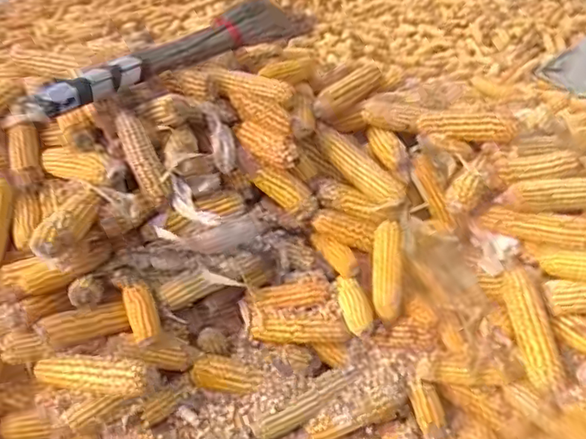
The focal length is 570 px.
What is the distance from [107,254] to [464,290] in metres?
0.56

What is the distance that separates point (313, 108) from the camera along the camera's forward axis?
0.99 m

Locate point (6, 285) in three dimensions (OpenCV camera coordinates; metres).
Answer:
(-0.447, 0.103, 0.884)

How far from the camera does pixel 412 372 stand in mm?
926

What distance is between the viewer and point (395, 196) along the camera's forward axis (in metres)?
0.95

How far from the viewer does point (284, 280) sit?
961 millimetres

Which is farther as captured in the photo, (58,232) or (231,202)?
(231,202)

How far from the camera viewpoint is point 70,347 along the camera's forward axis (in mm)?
846

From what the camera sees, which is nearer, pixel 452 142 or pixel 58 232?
pixel 58 232

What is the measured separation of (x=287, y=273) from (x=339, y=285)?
90mm

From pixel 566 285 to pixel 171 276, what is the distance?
0.60m

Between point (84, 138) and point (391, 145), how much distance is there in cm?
52.6

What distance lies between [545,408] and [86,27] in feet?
8.19

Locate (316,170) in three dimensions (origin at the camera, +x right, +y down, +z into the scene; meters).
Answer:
(0.038, -0.081, 0.938)

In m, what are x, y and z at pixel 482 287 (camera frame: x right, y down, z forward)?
(0.294, 0.105, 0.884)

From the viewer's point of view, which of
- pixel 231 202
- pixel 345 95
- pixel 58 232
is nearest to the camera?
pixel 58 232

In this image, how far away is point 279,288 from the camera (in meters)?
0.95

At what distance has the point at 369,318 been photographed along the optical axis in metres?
0.94

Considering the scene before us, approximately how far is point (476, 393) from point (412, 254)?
0.25 metres

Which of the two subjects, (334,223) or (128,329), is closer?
(128,329)

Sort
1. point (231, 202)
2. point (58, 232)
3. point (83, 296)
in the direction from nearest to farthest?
1. point (58, 232)
2. point (83, 296)
3. point (231, 202)

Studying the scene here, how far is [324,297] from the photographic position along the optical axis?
0.94 metres

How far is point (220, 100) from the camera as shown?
0.98 metres
